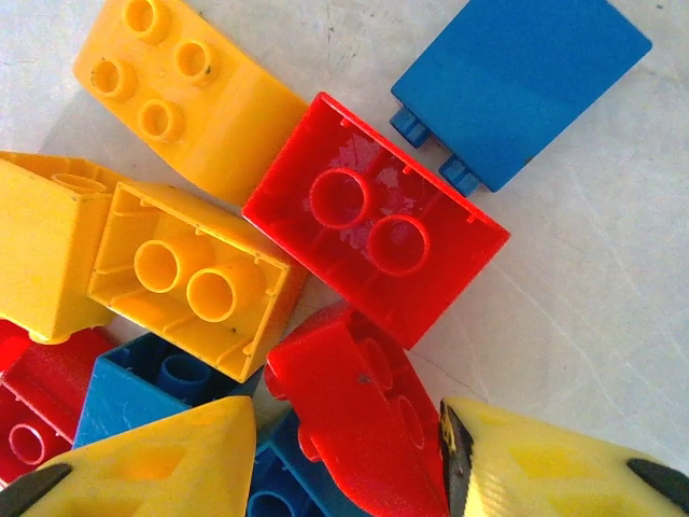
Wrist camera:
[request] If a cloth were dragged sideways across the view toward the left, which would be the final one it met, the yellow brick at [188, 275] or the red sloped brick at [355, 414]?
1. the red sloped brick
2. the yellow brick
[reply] 2
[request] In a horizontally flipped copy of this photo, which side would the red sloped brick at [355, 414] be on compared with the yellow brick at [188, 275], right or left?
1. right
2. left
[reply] 2
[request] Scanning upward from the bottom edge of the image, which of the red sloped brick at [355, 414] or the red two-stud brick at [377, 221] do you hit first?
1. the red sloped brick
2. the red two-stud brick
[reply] 1
